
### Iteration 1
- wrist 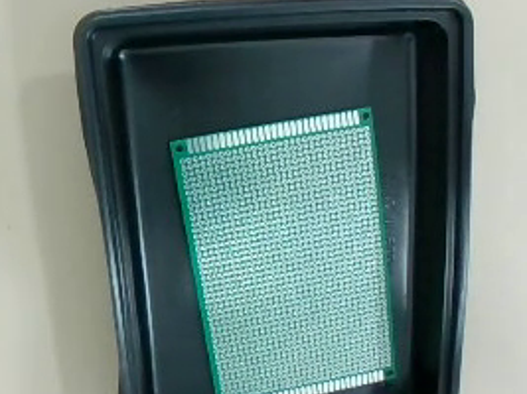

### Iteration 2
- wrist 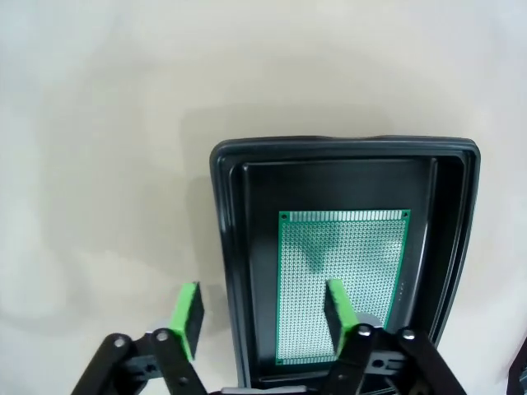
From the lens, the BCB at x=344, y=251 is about 172 millimeters away.
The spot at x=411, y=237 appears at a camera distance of 170 millimeters.

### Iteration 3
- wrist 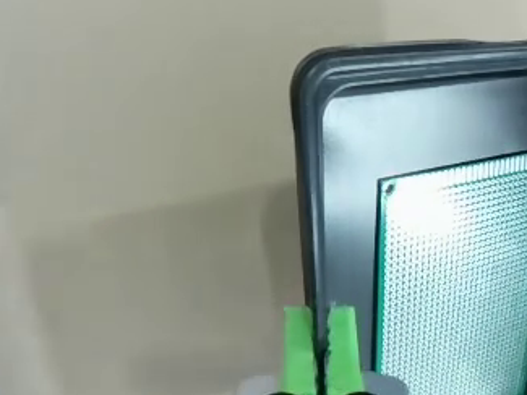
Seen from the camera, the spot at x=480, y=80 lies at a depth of 156 millimeters.
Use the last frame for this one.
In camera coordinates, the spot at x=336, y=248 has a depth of 158 millimeters.

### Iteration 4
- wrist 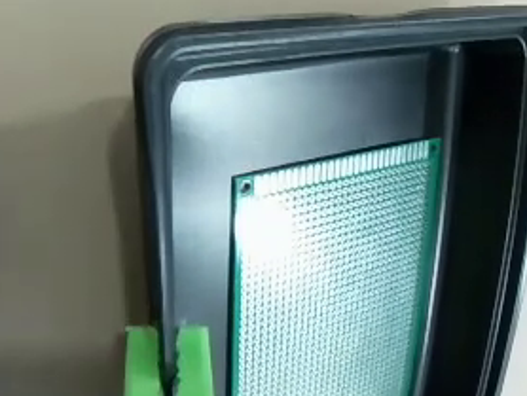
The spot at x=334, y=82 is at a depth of 165 millimeters.

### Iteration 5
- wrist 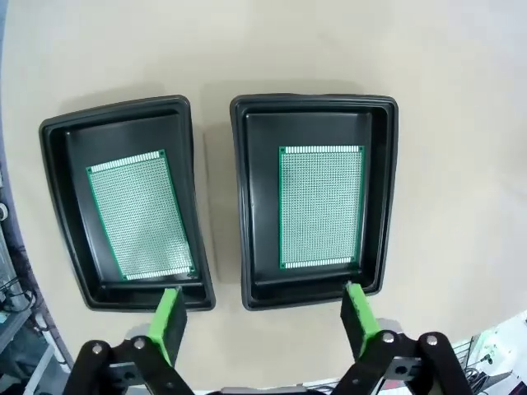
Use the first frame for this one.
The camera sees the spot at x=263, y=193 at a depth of 277 millimeters.
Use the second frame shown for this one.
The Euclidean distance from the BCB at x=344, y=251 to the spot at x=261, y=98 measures 100 millimeters.

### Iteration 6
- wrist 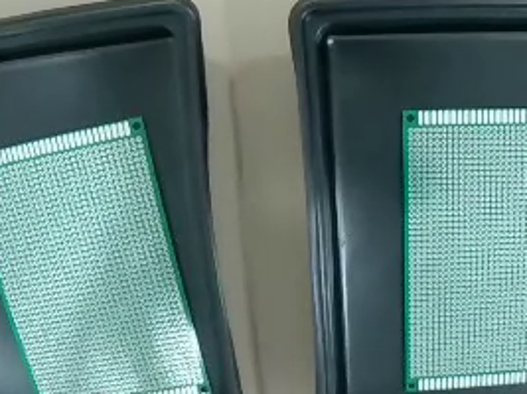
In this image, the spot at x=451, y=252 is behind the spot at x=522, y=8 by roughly 48 millimeters.
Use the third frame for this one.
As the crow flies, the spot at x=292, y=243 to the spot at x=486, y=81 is 115 millimeters.
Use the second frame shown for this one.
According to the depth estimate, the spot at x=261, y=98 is 146 millimeters from the camera.
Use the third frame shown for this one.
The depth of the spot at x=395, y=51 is 120 millimeters.
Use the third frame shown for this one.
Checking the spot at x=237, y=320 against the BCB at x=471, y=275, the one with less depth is the BCB at x=471, y=275.
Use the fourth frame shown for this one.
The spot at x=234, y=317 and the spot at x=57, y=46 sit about 80 millimeters from each other.
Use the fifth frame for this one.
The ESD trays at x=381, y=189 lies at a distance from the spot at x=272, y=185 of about 98 millimeters.
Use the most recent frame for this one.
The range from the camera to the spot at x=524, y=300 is 280 millimeters.
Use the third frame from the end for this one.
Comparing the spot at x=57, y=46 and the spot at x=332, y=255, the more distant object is the spot at x=332, y=255.
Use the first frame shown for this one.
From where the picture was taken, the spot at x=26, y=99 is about 256 millimeters away.
